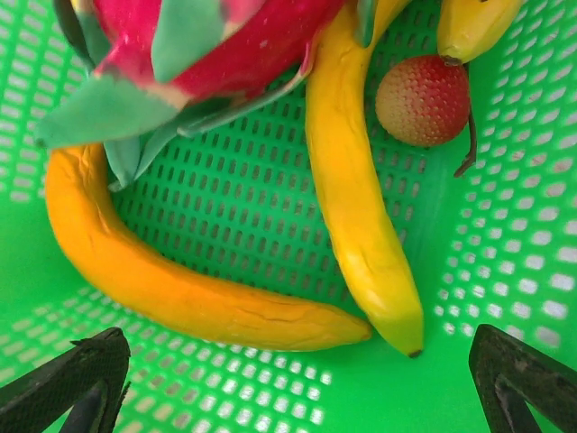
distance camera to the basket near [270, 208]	185mm.
